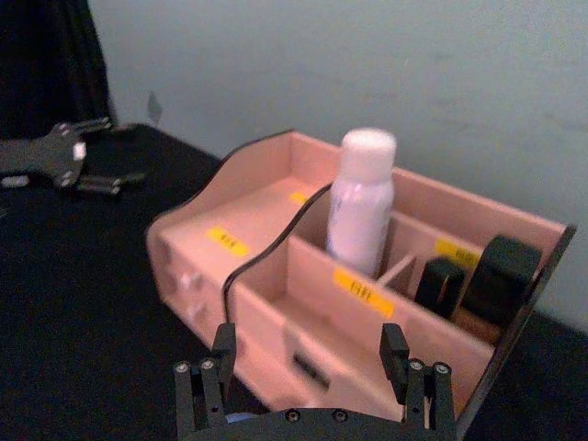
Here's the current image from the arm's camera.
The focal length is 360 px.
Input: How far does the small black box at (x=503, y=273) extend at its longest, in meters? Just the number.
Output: 0.05
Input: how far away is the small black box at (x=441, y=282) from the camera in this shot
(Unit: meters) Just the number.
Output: 0.23
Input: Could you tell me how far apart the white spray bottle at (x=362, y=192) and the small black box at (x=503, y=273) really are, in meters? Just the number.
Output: 0.09
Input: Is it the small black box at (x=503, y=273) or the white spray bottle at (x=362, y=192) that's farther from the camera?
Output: white spray bottle
